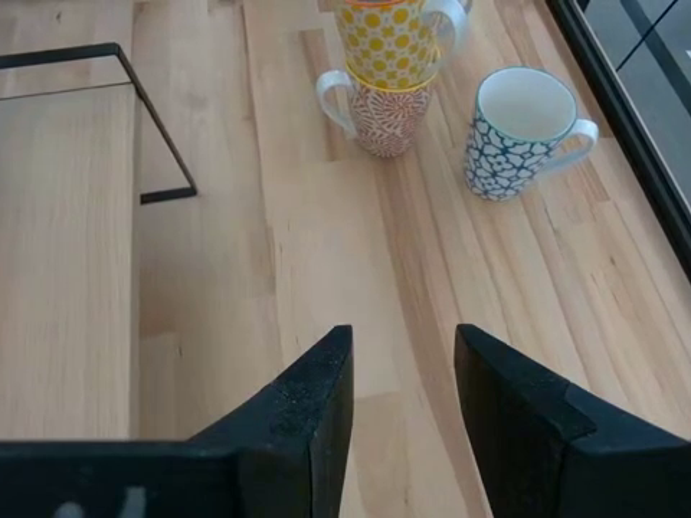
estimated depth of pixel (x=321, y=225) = 46.6 cm
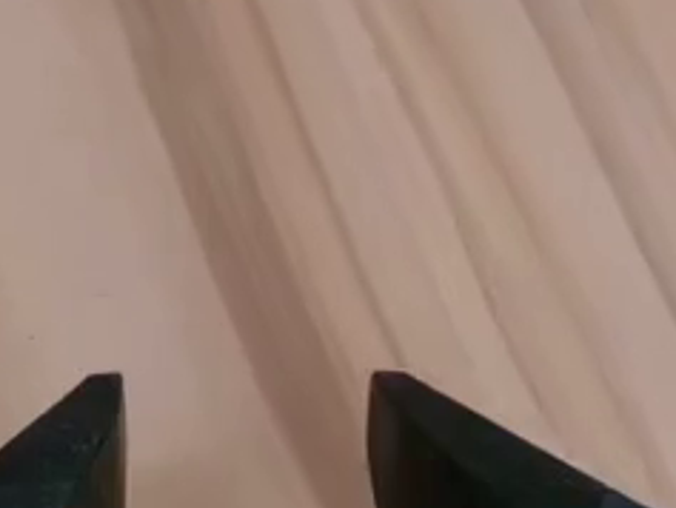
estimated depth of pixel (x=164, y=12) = 36.6 cm
